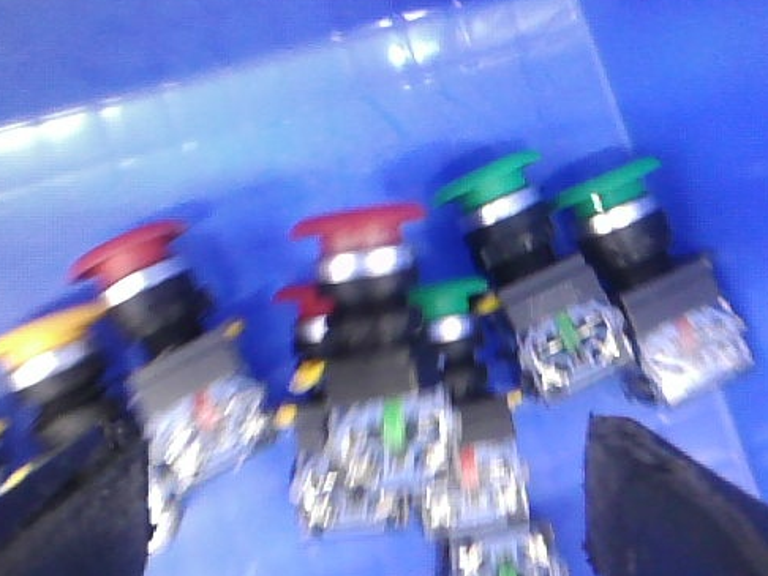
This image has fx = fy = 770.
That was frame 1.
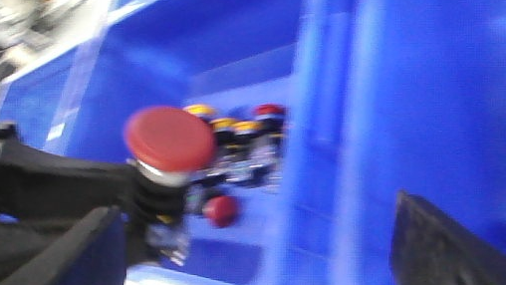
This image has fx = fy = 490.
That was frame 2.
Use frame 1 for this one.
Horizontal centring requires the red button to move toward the right.
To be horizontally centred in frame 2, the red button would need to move right.
